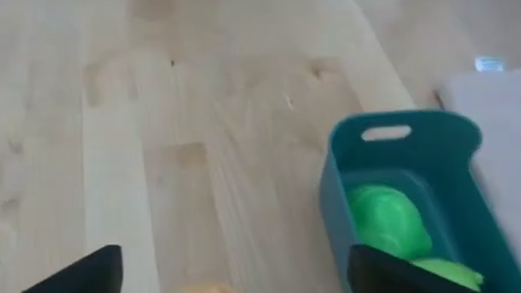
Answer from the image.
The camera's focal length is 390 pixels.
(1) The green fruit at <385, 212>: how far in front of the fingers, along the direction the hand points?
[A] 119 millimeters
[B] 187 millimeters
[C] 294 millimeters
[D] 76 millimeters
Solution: A
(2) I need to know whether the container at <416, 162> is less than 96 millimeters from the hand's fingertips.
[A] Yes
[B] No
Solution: B
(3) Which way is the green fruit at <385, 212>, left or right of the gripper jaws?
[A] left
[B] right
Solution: B
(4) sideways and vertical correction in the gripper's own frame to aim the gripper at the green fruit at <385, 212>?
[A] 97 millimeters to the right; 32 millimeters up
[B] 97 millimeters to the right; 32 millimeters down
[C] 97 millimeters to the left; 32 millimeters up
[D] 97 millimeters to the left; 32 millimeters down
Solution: B
